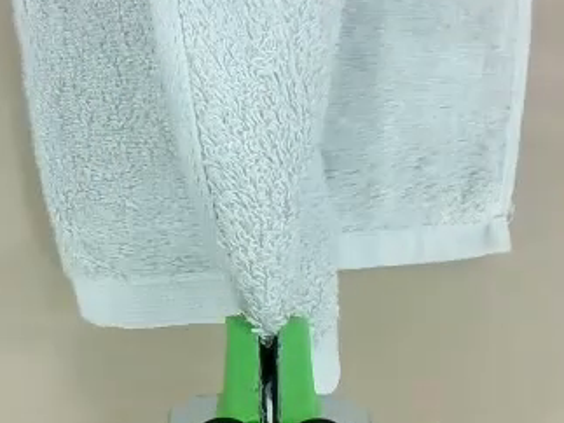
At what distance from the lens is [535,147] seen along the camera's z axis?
9.98 inches

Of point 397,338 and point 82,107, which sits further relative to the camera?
point 397,338

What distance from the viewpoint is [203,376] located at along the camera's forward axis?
10.72 inches

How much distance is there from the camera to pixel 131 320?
0.251m

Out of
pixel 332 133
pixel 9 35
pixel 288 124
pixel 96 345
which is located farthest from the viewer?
pixel 96 345

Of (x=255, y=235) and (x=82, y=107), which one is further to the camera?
(x=82, y=107)

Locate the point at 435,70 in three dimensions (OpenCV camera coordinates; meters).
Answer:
(0.059, -0.053, 0.232)

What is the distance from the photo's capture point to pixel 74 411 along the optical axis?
27.0 cm

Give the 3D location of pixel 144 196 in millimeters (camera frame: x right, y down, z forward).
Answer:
(-51, -5, 231)

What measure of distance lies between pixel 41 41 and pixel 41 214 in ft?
0.217

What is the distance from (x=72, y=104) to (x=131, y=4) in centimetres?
4.1

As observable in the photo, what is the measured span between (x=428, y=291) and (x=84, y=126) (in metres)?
0.160

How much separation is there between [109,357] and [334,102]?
0.466 feet

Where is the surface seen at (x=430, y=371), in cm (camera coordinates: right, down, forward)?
(7.2, 7.7, 29.4)

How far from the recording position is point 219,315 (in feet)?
0.840

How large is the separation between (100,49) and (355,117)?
0.096 m

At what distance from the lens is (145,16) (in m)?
0.205

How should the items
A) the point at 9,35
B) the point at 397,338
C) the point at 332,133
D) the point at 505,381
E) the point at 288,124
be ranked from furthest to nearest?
the point at 505,381 → the point at 397,338 → the point at 332,133 → the point at 9,35 → the point at 288,124

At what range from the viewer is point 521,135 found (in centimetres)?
25.0

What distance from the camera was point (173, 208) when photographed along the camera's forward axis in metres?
0.234

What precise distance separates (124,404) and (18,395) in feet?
0.162

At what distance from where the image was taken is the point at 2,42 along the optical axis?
0.657 feet
